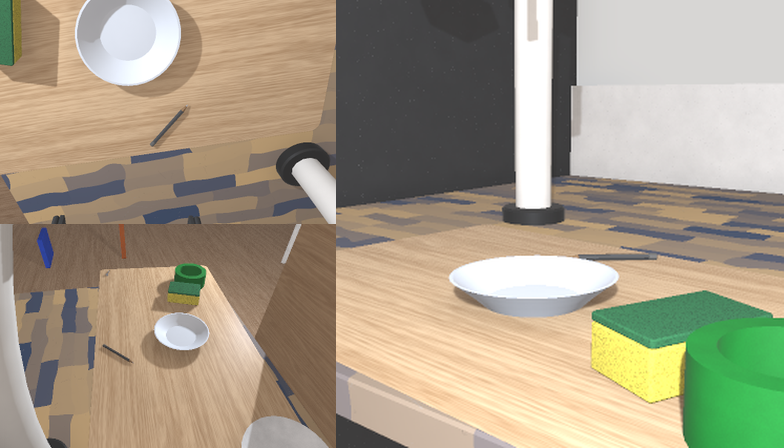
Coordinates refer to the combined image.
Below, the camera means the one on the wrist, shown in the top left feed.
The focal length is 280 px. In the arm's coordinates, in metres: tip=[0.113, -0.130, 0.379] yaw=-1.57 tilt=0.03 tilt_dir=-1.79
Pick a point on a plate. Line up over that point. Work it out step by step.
Plate: pixel (127, 32)
Where the gripper would land: (122, 37)
Offset right in the image ≈ 0.008 m
Offset up in the image ≈ 0.007 m
Image right, in the arm's axes = (cos(yaw), sin(yaw)) = (cos(-1.57), sin(-1.57)) = (0.001, -1.000)
Image up, in the arm's axes = (-sin(yaw), cos(yaw)) = (1.000, 0.001)
Move = offset right × image right + offset up × image up = 0.008 × (0.001, -1.000) + 0.007 × (1.000, 0.001) = (0.007, -0.008) m
Goal = tip + move = (0.113, -0.130) + (0.007, -0.008) = (0.120, -0.138) m
Distance to move = √(0.007² + (-0.008)²) = 0.011 m
Lined up before the move (within 0.02 m)? 0.011 < 0.02, so yes
